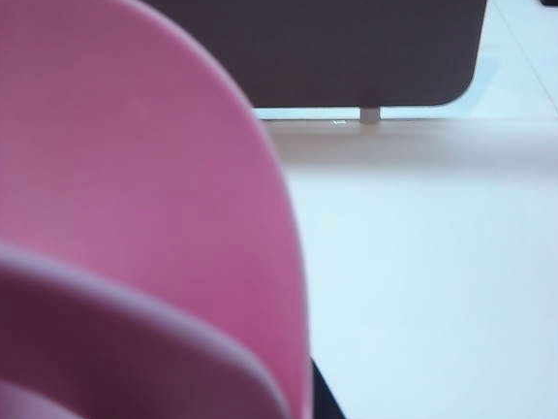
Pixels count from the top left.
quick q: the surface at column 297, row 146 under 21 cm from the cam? no
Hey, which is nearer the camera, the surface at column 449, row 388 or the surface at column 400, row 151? surface at column 449, row 388
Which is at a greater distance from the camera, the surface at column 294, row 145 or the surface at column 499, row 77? surface at column 499, row 77
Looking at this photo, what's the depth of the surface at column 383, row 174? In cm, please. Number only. 43.5
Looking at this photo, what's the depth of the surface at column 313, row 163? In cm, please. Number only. 46.4
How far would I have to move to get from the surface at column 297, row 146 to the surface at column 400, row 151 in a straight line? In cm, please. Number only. 11.2
